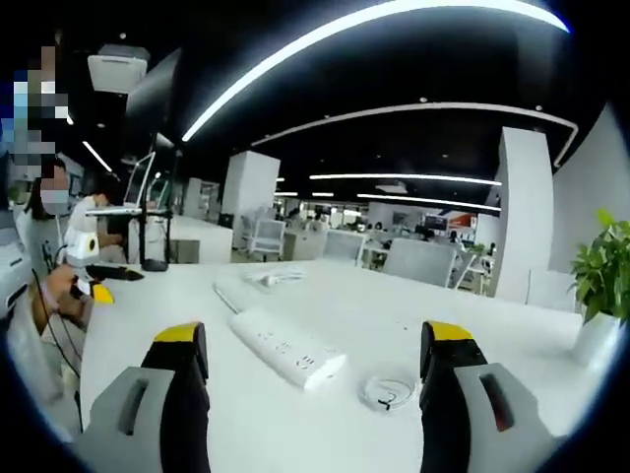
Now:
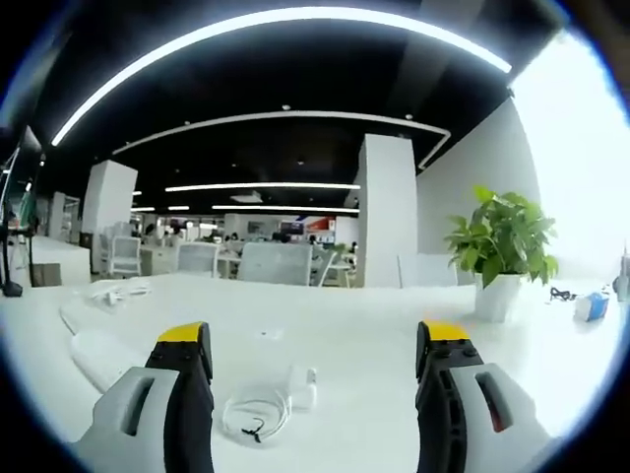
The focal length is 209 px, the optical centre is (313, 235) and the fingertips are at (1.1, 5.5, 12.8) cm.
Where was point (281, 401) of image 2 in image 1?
[413, 383]
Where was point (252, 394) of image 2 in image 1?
[391, 375]
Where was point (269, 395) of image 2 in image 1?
[404, 378]
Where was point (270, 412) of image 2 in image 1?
[401, 390]
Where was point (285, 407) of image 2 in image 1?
[416, 388]
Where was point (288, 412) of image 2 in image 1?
[416, 392]
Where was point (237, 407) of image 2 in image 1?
[378, 383]
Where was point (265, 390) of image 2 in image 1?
[402, 373]
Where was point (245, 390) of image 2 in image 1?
[387, 371]
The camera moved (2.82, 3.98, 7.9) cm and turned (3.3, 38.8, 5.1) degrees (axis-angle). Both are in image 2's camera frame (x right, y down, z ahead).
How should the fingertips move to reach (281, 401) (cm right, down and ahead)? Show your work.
In image 1: (413, 383)
Lens distortion: too large to triangulate
Depth by eye ≈ 16.5 cm
Right of the camera ≈ -3.4 cm
Down from the camera ≈ 17.3 cm
Offset = (right, down, depth) - fingertips = (-3.4, 17.3, 16.5) - (1.1, 5.5, 12.8) = (-4.5, 11.8, 3.7) cm
If I closed now, would that point be between the fingertips? no
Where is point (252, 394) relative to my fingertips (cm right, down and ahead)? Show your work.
In image 1: (391, 375)
Lens distortion: too large to triangulate
Depth by eye ≈ 17.7 cm
Right of the camera ≈ -6.9 cm
Down from the camera ≈ 17.9 cm
Offset = (right, down, depth) - fingertips = (-6.9, 17.9, 17.7) - (1.1, 5.5, 12.8) = (-8.0, 12.4, 4.9) cm
If I closed now, would that point be between the fingertips? no
